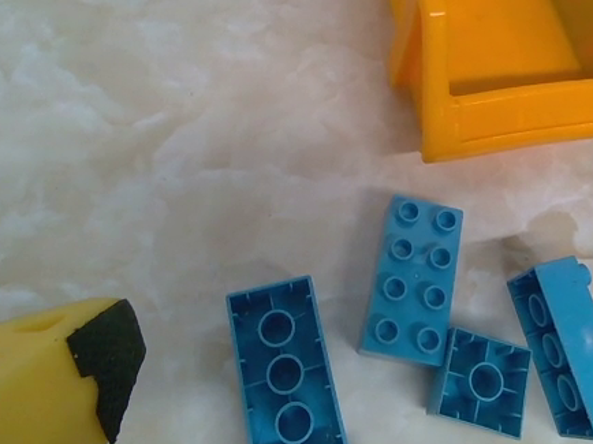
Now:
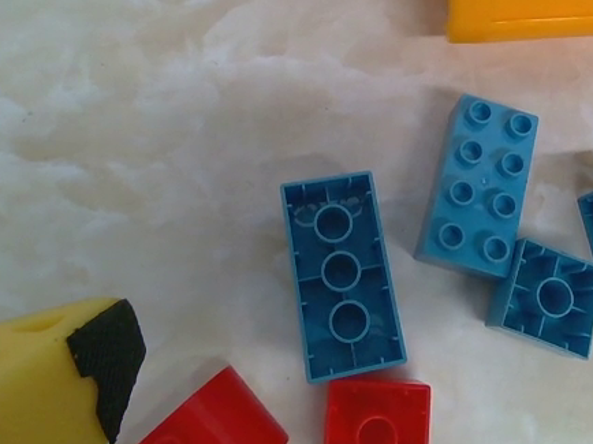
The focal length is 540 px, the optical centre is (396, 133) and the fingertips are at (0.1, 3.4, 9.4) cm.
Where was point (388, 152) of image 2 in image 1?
[329, 251]
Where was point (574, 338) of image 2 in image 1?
[508, 419]
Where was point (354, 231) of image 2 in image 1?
[296, 334]
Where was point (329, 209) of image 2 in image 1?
[273, 315]
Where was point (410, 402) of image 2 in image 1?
out of view
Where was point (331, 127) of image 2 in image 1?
[274, 233]
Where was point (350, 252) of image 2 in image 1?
[293, 354]
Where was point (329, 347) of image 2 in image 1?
out of view
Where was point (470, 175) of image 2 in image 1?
[402, 271]
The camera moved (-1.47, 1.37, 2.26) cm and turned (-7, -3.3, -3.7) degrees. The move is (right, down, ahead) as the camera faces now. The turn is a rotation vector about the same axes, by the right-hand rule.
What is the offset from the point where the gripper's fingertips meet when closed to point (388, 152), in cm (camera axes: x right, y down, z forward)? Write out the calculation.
Same point in image 1: (329, 251)
Lens distortion: small
With the camera's turn undone = (329, 251) rotated by (7, 3.3, 3.7) degrees = (356, 179)
Parallax in x = 356 - 388 = -32 px
Pixels from centre = 356 - 396 = -40 px
Depth = (focal length · move right - pixels from centre · move ahead) / parallax = (540 · (-1.47) - (-40) · 2.26) / (-32) = (-793.8 - (-90.4)) / (-32) = -703.4 / (-32) = 22.0 cm
Right of the camera = (x - centre x) · depth / focal length = (388 - 396) · 22.0 / 540 = -0.3 cm
Down from the camera = (y - centre y) · depth / focal length = (152 - 133) · 22.0 / 540 = 0.8 cm
Offset = (right, down, depth) - fingertips = (-0.3, 0.8, 22.0) - (0.1, 3.4, 9.4) = (-0.4, -2.6, 12.6) cm
Between the fingers? no
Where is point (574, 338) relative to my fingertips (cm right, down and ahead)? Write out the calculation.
Same point in image 1: (508, 419)
Lens distortion: small
With the camera's turn undone = (508, 419) rotated by (7, 3.3, 3.7) degrees = (518, 349)
Parallax in x = 518 - 574 = -56 px
Pixels from centre = 518 - 396 = 122 px
Depth = (focal length · move right - pixels from centre · move ahead) / parallax = (540 · (-1.47) - 122 · 2.26) / (-56) = (-793.8 - 275.72) / (-56) = -1069.52 / (-56) = 19.1 cm
Right of the camera = (x - centre x) · depth / focal length = (574 - 396) · 19.1 / 540 = 6.3 cm
Down from the camera = (y - centre y) · depth / focal length = (338 - 133) · 19.1 / 540 = 7.3 cm
Offset = (right, down, depth) - fingertips = (6.3, 7.3, 19.1) - (0.1, 3.4, 9.4) = (6.2, 3.9, 9.7) cm
Between the fingers? no
